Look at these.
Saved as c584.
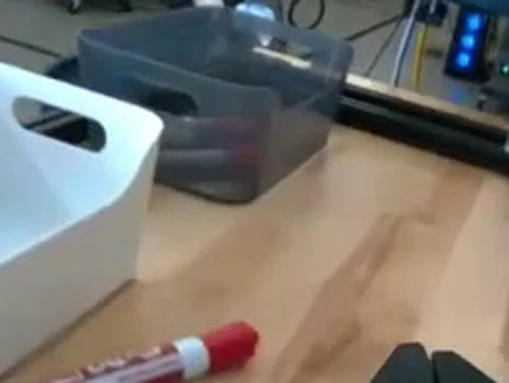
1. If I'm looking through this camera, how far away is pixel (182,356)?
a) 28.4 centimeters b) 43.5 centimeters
a
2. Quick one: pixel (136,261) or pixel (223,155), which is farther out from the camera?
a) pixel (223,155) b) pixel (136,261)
a
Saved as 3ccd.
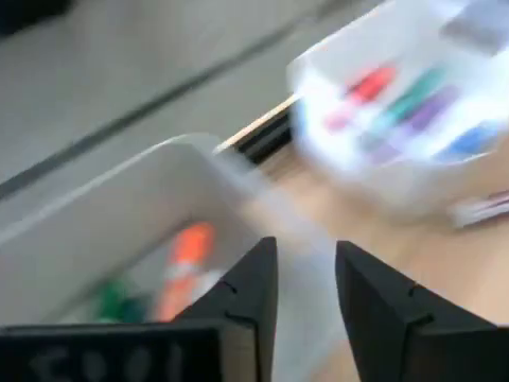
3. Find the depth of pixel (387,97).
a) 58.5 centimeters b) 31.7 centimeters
b
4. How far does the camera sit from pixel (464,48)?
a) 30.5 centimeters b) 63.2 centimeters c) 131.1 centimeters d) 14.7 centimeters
a
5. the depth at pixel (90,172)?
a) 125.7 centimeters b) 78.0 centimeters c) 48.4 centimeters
a
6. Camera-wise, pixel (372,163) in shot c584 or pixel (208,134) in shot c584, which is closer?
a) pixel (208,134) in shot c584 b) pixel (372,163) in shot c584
a
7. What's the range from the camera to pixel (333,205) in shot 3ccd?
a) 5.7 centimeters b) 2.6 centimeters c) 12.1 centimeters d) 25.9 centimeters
d
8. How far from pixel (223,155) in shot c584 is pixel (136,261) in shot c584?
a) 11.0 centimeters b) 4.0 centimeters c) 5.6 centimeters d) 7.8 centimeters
a
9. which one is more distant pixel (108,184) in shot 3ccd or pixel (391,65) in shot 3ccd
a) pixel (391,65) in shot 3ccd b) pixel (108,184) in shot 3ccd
a
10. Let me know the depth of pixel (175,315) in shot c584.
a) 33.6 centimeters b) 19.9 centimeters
a
